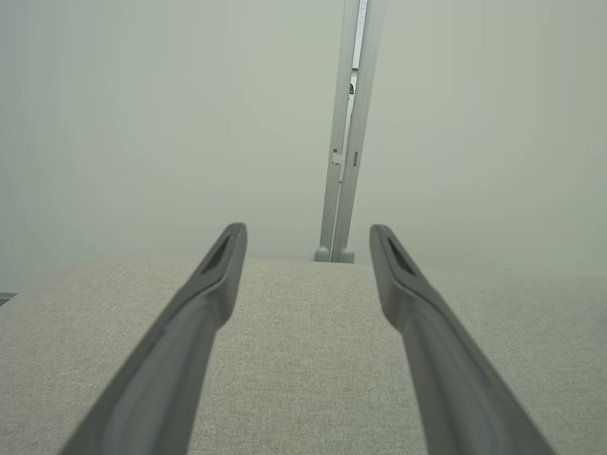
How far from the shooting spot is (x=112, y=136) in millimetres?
690

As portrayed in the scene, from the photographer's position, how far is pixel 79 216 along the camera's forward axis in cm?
75.2

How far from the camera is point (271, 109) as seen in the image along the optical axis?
2.305 ft

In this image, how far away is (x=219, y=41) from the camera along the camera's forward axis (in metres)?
0.64

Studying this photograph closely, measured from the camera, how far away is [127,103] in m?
0.67

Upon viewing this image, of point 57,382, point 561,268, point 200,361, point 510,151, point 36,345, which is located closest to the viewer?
point 200,361

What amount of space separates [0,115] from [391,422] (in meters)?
0.94

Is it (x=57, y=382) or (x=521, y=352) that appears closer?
(x=57, y=382)

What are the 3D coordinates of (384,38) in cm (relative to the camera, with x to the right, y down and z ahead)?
(17.8, -41.5, 66.0)

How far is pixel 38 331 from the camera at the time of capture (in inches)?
12.53

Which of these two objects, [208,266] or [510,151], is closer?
[208,266]

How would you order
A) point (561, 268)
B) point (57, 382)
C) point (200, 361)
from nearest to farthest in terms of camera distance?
point (200, 361), point (57, 382), point (561, 268)

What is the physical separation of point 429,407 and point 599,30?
1.03m

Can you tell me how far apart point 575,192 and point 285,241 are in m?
0.80

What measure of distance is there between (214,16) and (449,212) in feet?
2.40

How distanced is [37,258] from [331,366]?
2.860ft

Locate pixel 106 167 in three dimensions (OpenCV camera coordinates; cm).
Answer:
(-46.9, -14.4, 71.5)

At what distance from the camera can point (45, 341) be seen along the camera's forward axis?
0.30 meters

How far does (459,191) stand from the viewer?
80.8 centimetres

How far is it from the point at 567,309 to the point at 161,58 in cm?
85.6

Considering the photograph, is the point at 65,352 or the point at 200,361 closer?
the point at 200,361

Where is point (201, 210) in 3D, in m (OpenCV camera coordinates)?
(-0.258, -0.045, 0.777)

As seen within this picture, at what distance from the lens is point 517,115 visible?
740 mm
